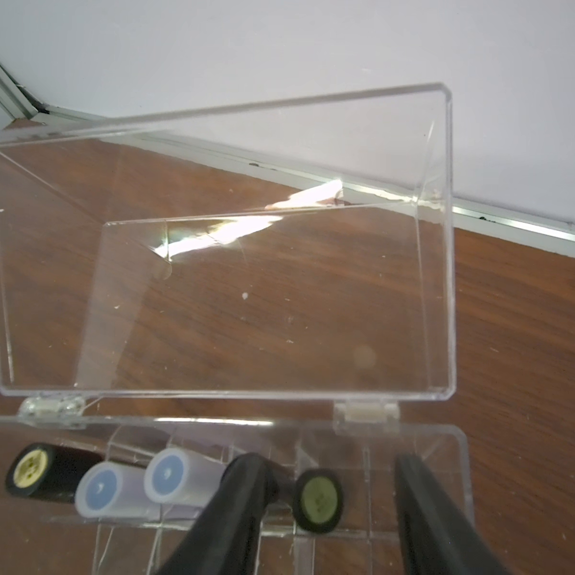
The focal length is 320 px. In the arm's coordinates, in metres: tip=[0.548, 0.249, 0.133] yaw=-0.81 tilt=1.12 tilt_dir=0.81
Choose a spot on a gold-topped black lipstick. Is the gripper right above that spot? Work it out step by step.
Gold-topped black lipstick: at (31, 470)
Where the gripper would land: (334, 509)
Error right in the image ≈ -0.118 m
Error up in the image ≈ 0.006 m
Image right, in the arm's axes = (cos(yaw), sin(yaw)) = (cos(-0.81), sin(-0.81)) = (0.689, -0.724)
Image up, in the arm's axes = (-sin(yaw), cos(yaw)) = (0.724, 0.689)
Move = error right × image right + error up × image up = -0.118 × (0.689, -0.724) + 0.006 × (0.724, 0.689) = (-0.077, 0.090) m
Target = tip + move = (0.548, 0.249) + (-0.077, 0.090) = (0.471, 0.339) m
Distance to move = √((-0.077)² + 0.090²) = 0.118 m
Lined up (within 0.02 m)? 0.118 ≥ 0.02, so no
